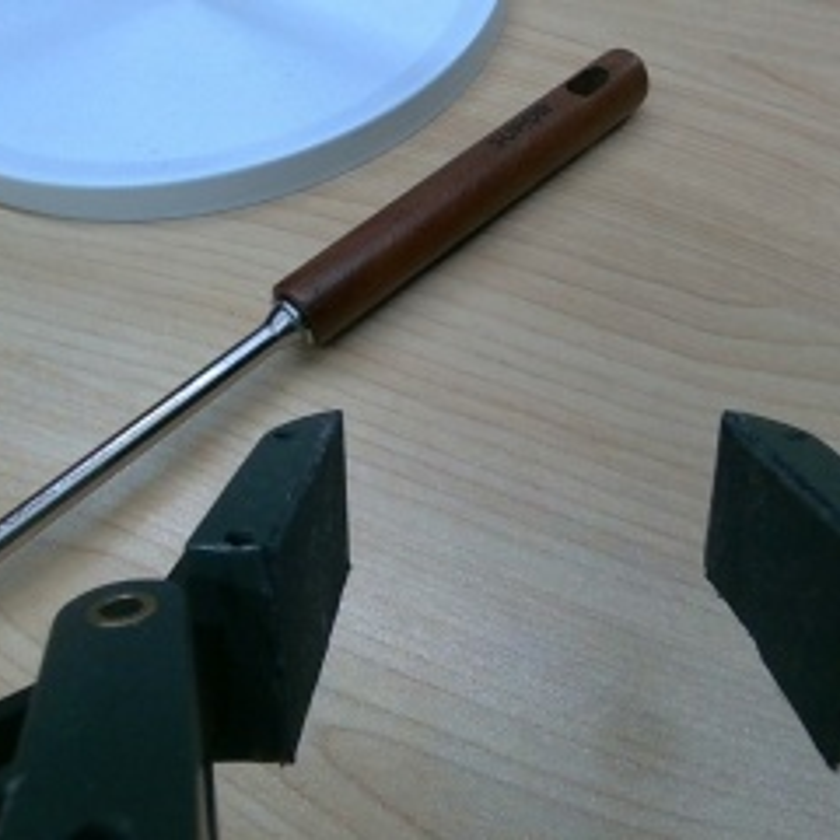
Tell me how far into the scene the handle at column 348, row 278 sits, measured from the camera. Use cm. 17.6 cm
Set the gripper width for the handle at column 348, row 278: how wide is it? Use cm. 1.7 cm
